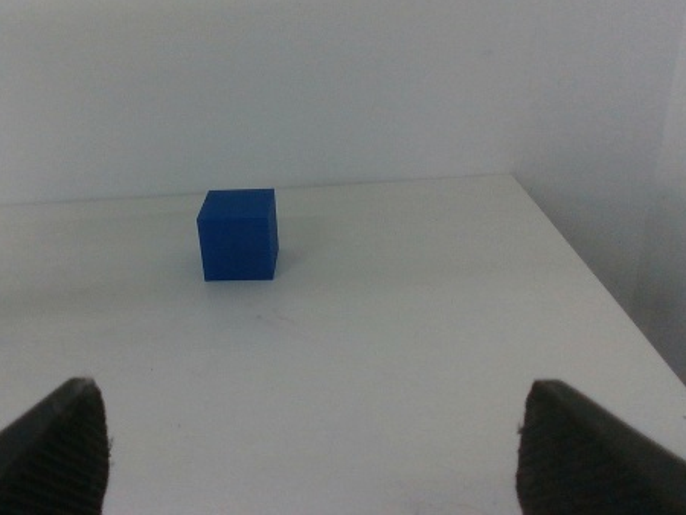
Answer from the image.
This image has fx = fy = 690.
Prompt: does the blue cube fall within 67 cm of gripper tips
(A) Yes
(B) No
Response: A

